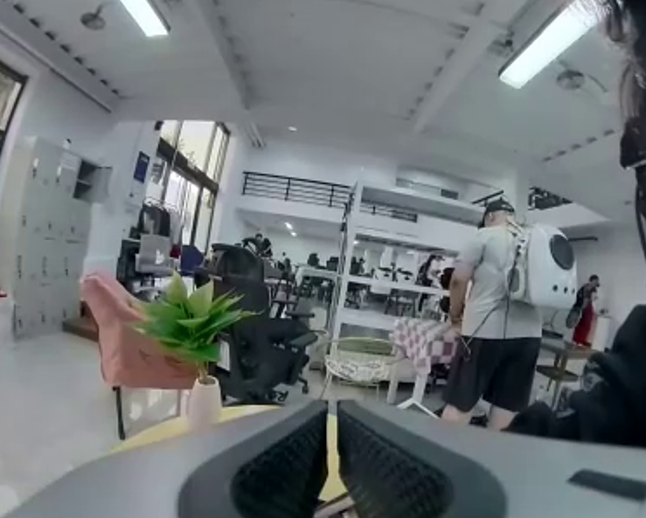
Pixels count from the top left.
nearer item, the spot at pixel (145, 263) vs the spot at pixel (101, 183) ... spot at pixel (101, 183)
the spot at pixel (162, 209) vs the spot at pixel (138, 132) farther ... spot at pixel (162, 209)
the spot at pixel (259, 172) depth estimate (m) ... 4.90
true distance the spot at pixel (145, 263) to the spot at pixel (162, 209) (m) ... 1.25
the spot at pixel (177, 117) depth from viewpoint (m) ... 2.84
